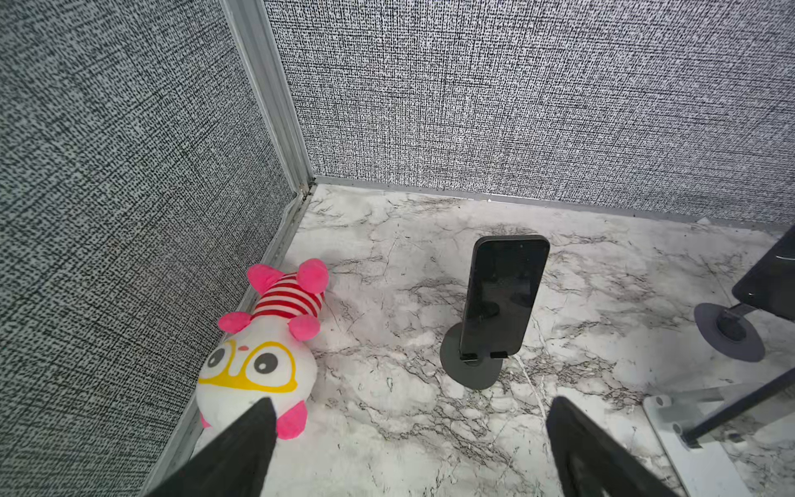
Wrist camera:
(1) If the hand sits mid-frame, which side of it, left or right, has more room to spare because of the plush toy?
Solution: right
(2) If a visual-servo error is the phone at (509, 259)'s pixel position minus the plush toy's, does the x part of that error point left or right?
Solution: right
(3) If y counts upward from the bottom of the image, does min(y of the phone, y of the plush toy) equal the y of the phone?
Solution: no
